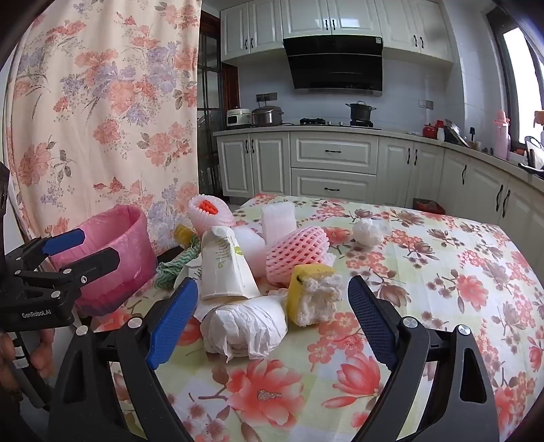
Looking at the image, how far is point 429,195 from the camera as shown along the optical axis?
138.1 centimetres

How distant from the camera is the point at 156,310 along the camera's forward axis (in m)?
0.078

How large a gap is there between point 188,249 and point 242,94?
243.2 cm

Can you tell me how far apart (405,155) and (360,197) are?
528 mm

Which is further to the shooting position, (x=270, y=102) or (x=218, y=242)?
(x=270, y=102)

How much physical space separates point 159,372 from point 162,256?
0.559 meters

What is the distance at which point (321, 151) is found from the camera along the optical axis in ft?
5.293

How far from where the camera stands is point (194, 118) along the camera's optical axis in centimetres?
68.1

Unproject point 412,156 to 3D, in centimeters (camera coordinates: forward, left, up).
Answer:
(132.1, -109.6, 54.0)

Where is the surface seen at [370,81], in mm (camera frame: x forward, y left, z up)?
(1474, -913, 1346)

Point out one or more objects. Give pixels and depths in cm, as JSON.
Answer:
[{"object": "crumpled paper cup", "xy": [224, 269], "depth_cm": 20.4}, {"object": "small white paper ball", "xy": [369, 231], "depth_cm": 33.4}, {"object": "flowered tablecloth", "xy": [425, 272], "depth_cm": 27.1}]

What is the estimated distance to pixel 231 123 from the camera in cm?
196.6

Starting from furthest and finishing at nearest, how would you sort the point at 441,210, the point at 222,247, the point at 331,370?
the point at 441,210 → the point at 222,247 → the point at 331,370

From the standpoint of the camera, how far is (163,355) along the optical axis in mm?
65

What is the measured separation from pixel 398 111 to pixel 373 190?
94.2cm

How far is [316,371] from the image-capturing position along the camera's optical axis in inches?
6.67

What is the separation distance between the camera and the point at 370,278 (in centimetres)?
28.0

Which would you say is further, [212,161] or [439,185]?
[212,161]
